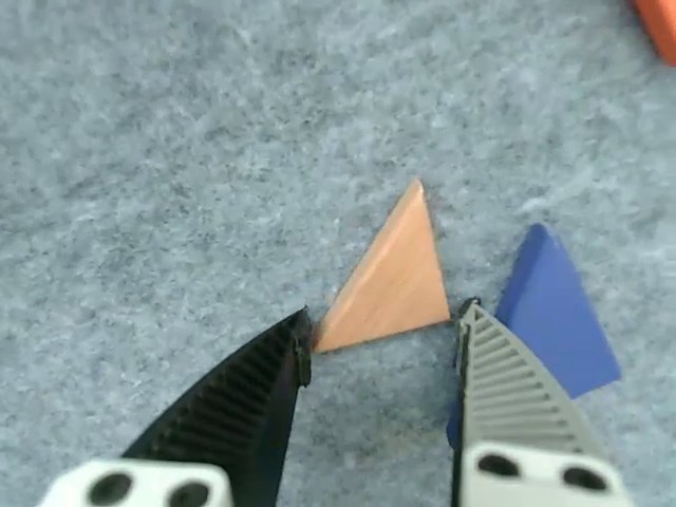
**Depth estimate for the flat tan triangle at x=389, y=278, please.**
Roughly 106 mm.

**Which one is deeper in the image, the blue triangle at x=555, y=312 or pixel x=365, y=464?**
Pixel x=365, y=464.

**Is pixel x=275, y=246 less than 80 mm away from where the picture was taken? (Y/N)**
N.

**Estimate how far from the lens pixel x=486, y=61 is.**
Roughly 95 mm.

